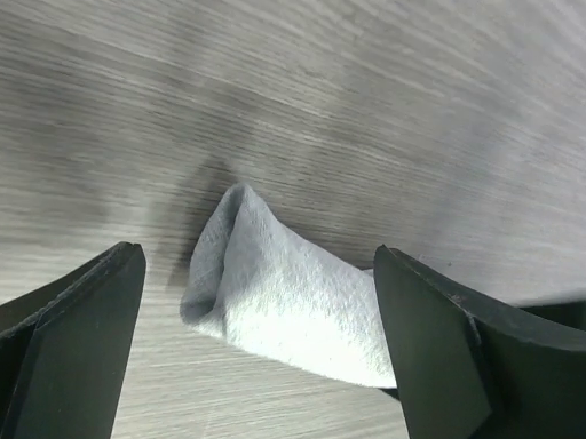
1. What depth does the camera see the napkin at pixel (279, 302) at (mm)? Just the number.
172
2. Which is nearer in depth, the point at (493, 143) or the point at (556, 337)?
point at (556, 337)
3. Let me check the distance from the point at (414, 412) to the napkin at pixel (279, 302). [mm] Just the number.
70
4. Tell me: the point at (213, 365) or the point at (414, 412), which is nearer the camera?
point at (414, 412)
5. how much deeper in the frame is the point at (563, 126) than the point at (357, 97)
[mm] Just the number.
107
